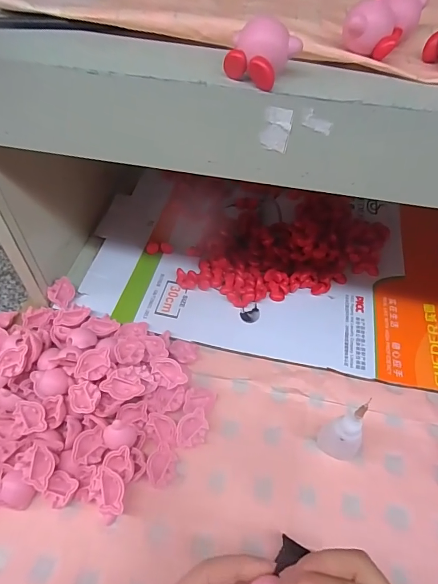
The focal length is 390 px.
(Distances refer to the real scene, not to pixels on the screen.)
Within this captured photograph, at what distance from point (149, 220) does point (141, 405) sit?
0.256m

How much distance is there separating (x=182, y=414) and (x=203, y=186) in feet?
1.091

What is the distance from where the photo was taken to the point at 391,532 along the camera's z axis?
33.0 cm

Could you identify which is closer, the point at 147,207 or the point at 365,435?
the point at 365,435

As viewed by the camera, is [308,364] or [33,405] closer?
[33,405]

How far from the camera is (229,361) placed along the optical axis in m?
0.416

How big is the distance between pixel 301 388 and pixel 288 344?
48mm

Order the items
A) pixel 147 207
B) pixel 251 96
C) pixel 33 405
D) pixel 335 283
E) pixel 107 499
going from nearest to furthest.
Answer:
pixel 251 96 < pixel 107 499 < pixel 33 405 < pixel 335 283 < pixel 147 207

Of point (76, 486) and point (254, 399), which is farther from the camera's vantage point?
point (254, 399)

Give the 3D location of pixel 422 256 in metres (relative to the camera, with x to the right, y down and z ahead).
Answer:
(0.260, -0.045, 0.499)

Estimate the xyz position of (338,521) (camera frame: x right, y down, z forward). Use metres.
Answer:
(0.104, 0.199, 0.339)

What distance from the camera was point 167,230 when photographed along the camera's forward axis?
522 mm

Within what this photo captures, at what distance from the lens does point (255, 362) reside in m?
0.412

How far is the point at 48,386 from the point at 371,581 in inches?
11.54

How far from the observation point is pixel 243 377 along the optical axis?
403mm

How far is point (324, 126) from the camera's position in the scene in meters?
0.224

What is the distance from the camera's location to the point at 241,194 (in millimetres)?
556

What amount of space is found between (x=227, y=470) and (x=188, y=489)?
0.038 metres

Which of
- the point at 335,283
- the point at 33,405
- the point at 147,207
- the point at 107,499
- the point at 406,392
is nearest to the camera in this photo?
the point at 107,499

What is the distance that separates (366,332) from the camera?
432 millimetres

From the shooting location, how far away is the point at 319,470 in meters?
0.362

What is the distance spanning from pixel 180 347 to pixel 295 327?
5.05 inches

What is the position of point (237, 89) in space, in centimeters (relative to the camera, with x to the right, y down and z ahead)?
(1.0, -11.3, 21.8)
